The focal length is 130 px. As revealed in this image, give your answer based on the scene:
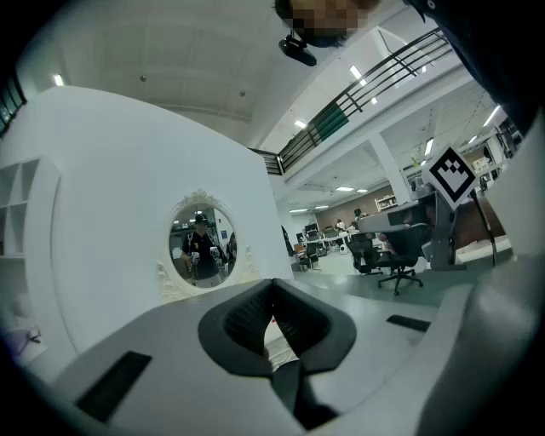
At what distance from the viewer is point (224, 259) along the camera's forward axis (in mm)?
876

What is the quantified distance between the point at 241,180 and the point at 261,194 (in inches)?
8.61

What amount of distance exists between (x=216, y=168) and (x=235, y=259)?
2.458 ft

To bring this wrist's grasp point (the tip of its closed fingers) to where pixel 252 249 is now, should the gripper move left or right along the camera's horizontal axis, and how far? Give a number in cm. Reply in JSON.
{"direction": "left", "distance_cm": 15.8}

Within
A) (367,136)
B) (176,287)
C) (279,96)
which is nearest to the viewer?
(176,287)

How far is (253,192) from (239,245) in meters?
0.472

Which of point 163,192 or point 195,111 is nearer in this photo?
point 163,192

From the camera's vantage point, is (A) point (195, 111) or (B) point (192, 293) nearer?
(B) point (192, 293)

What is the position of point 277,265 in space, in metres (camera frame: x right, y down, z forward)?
(0.044, 0.417, 1.060)

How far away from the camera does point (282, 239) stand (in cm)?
116.9

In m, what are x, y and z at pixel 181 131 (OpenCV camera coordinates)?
(-0.801, -0.756, 0.885)

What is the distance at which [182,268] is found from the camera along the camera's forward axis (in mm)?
697

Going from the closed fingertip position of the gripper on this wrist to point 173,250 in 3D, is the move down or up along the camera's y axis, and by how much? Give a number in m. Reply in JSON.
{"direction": "down", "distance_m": 0.167}

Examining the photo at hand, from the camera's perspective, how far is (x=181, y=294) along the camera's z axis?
63.3 cm

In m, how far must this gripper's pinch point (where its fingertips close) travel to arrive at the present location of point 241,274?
0.860

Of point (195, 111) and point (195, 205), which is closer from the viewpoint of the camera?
point (195, 205)

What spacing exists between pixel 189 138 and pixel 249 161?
59.8cm

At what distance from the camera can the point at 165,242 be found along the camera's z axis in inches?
26.40

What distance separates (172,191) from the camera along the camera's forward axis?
0.762 m

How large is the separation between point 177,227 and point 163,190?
283 millimetres

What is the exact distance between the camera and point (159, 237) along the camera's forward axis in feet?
2.164

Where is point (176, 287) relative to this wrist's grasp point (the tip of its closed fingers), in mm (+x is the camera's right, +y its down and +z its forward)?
(-595, 385, 519)

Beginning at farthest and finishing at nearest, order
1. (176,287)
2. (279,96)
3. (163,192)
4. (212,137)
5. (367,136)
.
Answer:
(279,96), (367,136), (212,137), (163,192), (176,287)

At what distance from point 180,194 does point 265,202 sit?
0.699 meters

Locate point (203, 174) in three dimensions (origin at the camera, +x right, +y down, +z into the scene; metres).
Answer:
(-0.537, -0.331, 0.911)

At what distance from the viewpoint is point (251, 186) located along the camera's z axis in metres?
1.136

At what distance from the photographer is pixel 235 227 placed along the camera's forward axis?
0.973 metres
